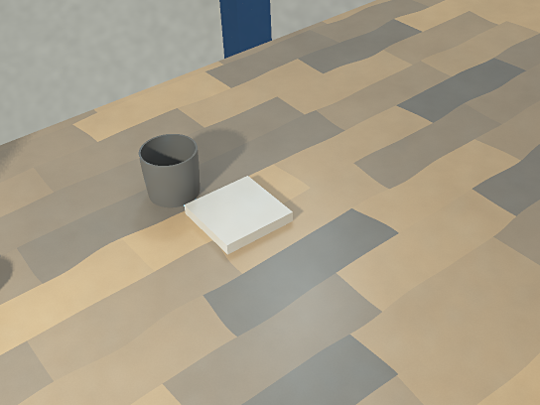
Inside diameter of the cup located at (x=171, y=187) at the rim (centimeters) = 4
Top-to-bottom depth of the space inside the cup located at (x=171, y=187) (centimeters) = 4
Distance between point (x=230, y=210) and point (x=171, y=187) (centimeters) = 5
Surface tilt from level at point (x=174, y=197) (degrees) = 86
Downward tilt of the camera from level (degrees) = 39
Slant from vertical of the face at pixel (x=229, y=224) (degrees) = 90
